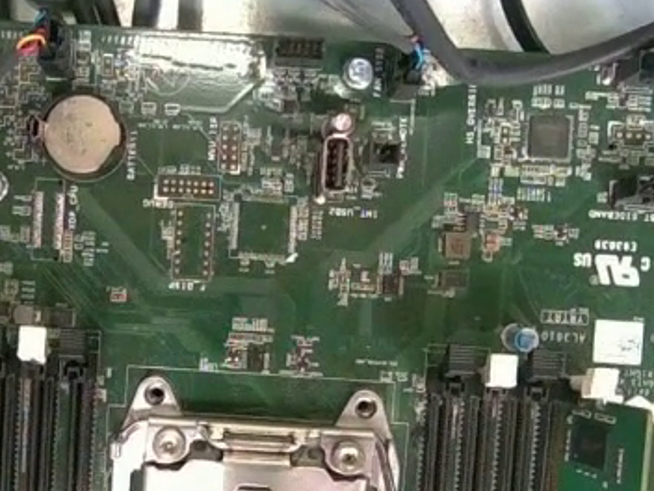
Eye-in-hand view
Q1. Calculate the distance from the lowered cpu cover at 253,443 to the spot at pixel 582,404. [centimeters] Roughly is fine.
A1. 8cm

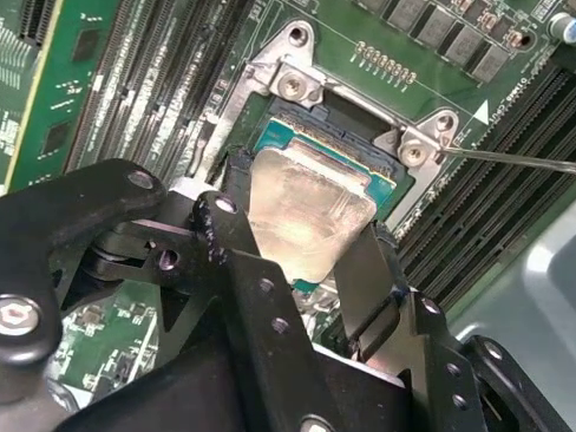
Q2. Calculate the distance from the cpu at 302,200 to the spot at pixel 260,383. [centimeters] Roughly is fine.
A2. 8cm

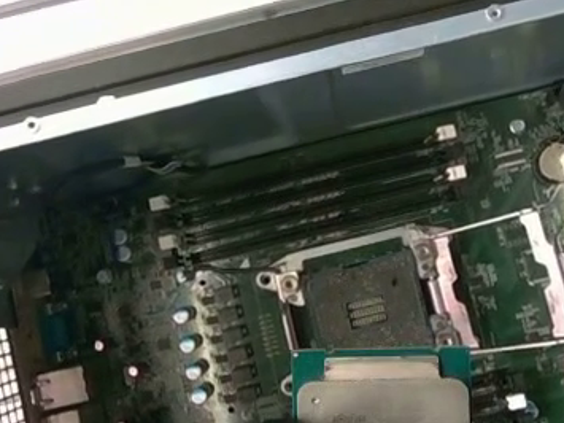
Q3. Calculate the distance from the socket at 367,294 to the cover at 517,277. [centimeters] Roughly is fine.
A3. 8cm

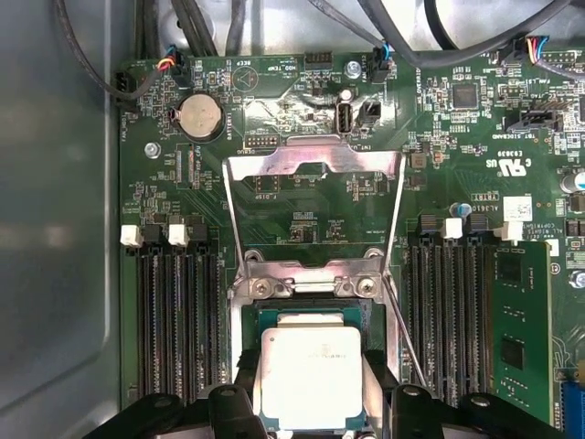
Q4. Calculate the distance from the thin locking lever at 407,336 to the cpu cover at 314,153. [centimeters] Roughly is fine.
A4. 9cm

